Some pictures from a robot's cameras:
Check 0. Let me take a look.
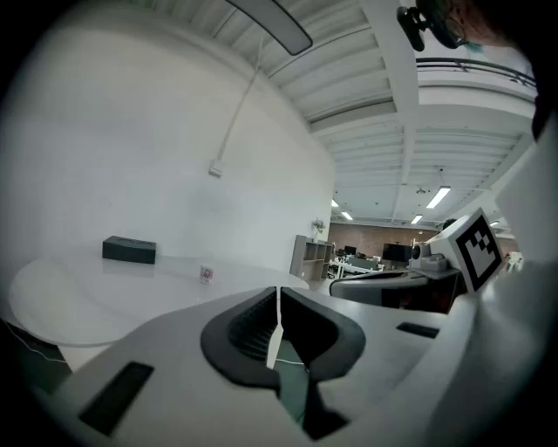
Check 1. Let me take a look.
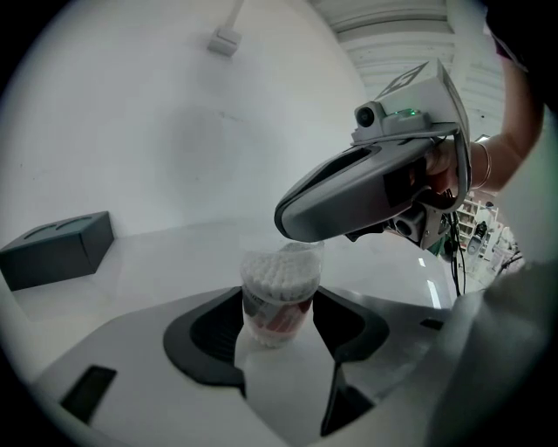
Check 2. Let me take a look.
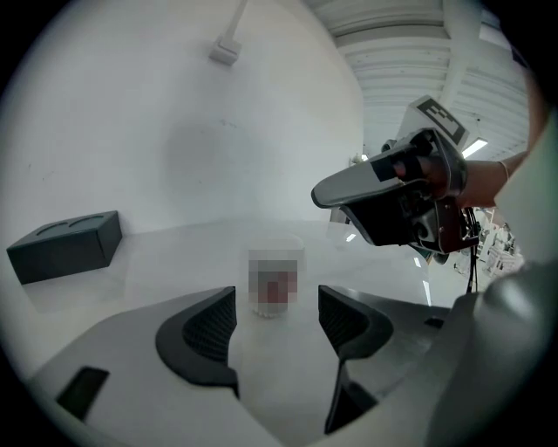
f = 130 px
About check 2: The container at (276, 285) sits 0.1 meters from the camera.
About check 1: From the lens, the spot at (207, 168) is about 0.3 meters away.
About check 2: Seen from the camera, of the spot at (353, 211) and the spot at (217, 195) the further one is the spot at (217, 195).
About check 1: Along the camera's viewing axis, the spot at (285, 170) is 0.5 meters out.
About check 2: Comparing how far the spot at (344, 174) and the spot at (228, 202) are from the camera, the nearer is the spot at (344, 174).
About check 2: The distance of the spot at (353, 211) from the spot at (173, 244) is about 0.3 meters.
